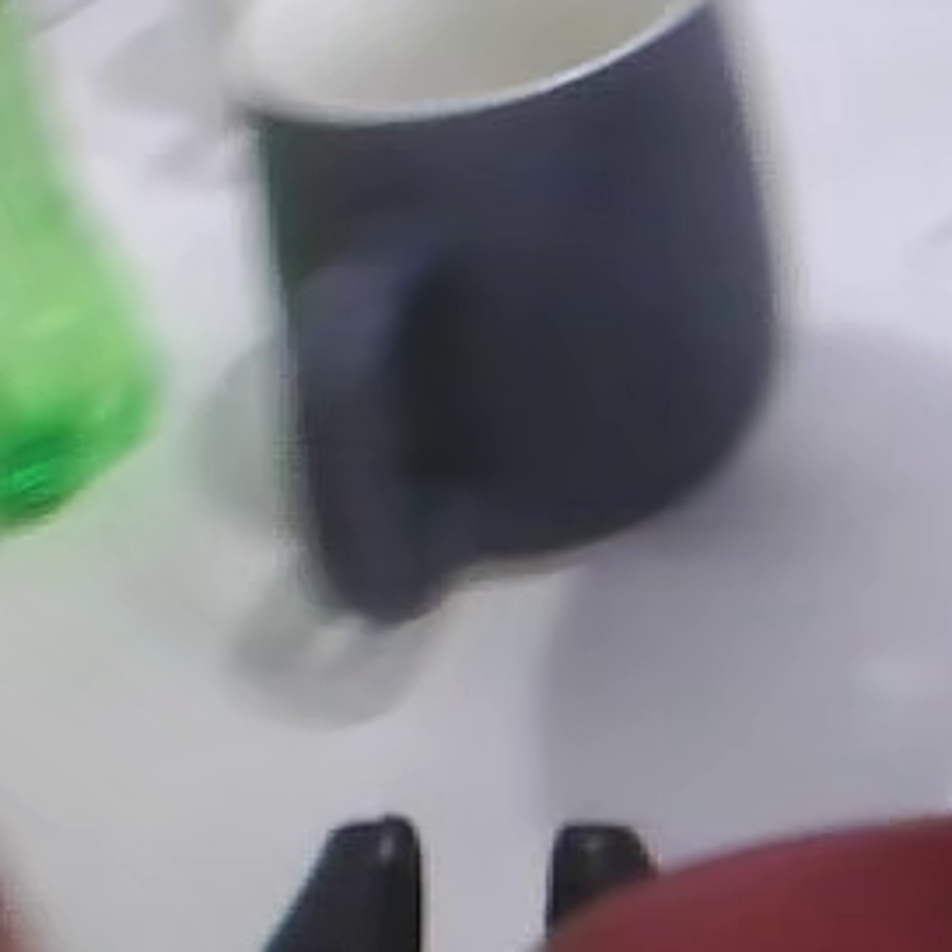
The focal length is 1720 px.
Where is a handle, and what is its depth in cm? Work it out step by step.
Pixel: (390, 530)
Opposite edges: (355, 252), (403, 616)
Span in the image = √((403 - 355)² + (616 - 252)²) = 367 px
Real span ≈ 5.3 cm
Depth = focal length · real span / span in the image = 1720 · 5.3 / 367 = 24.8 cm
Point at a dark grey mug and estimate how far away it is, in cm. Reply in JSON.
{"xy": [523, 239], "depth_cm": 25.1}
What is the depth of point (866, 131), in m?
0.382
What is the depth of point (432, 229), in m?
0.250
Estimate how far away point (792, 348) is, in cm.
32.5
